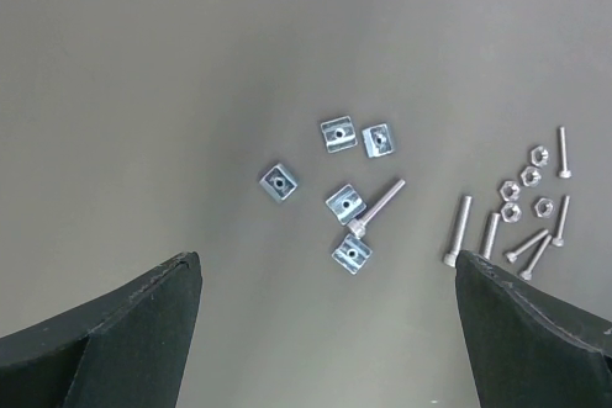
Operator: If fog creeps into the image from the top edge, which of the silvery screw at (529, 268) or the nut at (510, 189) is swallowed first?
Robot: the nut
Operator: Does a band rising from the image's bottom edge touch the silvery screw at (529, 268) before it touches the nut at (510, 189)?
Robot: yes
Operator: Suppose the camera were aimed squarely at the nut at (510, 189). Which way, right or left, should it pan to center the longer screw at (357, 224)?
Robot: left
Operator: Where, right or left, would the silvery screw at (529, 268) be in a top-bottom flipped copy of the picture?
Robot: right
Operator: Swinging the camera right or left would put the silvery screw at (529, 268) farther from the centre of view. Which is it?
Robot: left
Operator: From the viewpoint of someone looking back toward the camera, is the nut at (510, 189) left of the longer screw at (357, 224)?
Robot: yes
